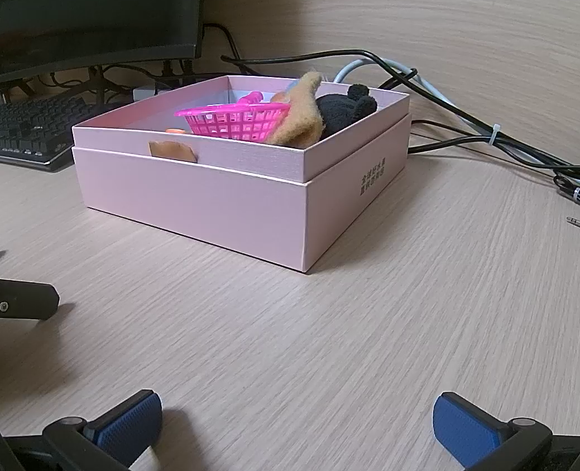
Verify: point 110,222 has smaller depth from the camera than point 456,260. True or false? False.
Depth-wise, how much farther is point 578,98 than point 164,307? 11.5 cm.
what depth is point 235,451 at 13.2 cm.
Compare point 10,215 with point 402,447: which one is closer to the camera? Point 402,447.
